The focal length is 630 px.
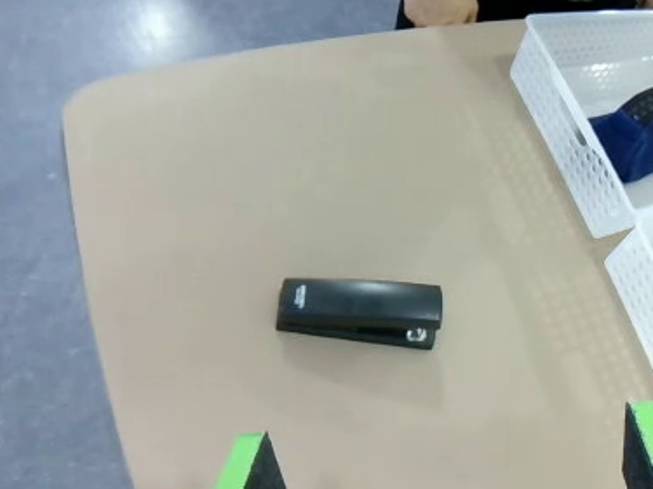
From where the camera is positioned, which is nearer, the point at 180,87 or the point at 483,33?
the point at 180,87

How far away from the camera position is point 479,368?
18.58 inches

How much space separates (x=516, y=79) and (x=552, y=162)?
9.3 centimetres

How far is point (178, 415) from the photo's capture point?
16.91 inches

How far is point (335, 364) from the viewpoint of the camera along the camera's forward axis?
1.509ft

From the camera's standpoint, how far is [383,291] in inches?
16.86

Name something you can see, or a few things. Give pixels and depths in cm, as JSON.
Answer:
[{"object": "stapler", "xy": [359, 312], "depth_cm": 42.6}]

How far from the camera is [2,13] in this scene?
5.492ft

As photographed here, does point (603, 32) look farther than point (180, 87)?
Yes

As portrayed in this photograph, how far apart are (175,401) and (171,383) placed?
0.042 feet

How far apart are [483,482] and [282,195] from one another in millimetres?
273

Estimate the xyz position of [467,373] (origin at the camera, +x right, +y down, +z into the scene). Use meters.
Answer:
(0.107, 0.099, 0.469)

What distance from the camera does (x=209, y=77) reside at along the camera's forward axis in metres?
0.55

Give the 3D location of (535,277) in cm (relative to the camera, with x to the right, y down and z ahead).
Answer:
(17.5, 2.8, 51.2)

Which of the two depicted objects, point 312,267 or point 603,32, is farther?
point 603,32

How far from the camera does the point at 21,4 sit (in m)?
1.69

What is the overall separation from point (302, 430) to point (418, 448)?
86 millimetres

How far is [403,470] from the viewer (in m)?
0.43
